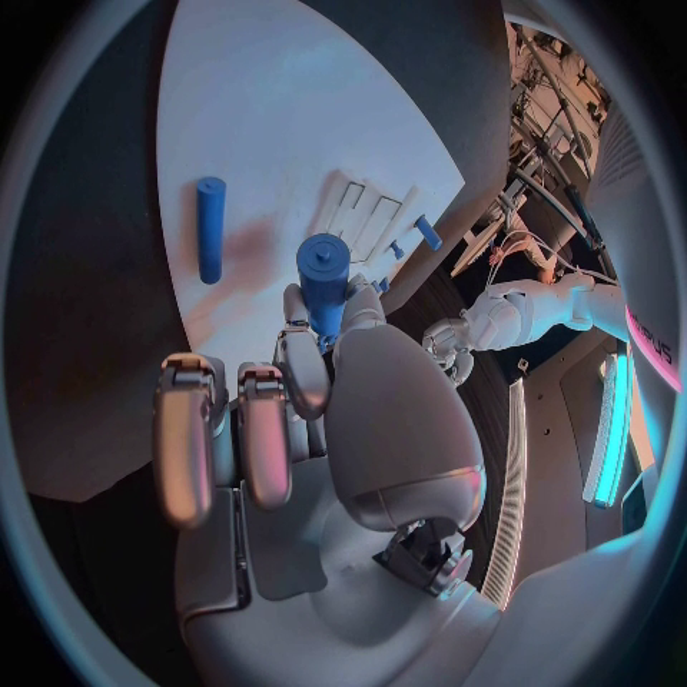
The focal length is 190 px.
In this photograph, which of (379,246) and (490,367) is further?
(490,367)

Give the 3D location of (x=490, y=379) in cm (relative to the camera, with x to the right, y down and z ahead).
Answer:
(172.0, 34.0, 177.1)

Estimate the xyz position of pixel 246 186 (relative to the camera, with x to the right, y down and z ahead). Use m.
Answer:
(-0.052, -0.070, 0.087)

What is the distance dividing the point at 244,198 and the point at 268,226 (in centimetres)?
2.8

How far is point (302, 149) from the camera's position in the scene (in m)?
0.090

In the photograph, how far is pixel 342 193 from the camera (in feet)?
0.401

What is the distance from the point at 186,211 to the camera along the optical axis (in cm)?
7.2

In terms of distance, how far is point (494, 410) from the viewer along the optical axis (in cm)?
160.6

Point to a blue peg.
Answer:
(324,276)

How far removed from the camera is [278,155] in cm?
8.5

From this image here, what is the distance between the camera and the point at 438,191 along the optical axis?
220 millimetres

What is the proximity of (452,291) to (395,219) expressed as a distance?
2333 millimetres

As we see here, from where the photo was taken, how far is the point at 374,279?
31.4 centimetres

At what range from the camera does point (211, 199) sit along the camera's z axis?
0.067 metres

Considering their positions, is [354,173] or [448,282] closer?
[354,173]

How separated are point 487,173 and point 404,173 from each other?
1.032ft

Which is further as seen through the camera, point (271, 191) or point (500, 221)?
point (500, 221)

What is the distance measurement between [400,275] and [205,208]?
0.434 metres
